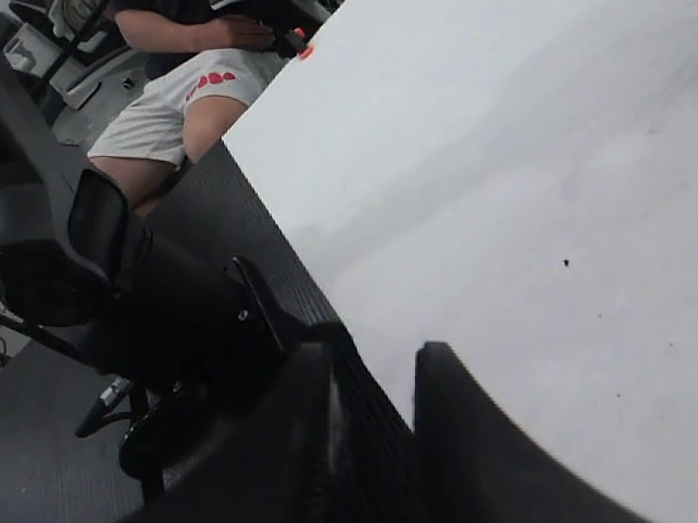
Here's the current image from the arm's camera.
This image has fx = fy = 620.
the surface at (474,60) observed depth = 461 millimetres
further back: the surface at (62,182) or the surface at (42,431) = the surface at (42,431)
the surface at (59,258) camera distance = 343 millimetres
the surface at (172,379) distance to camera = 447 millimetres
estimated depth of the surface at (140,102) = 1457 millimetres
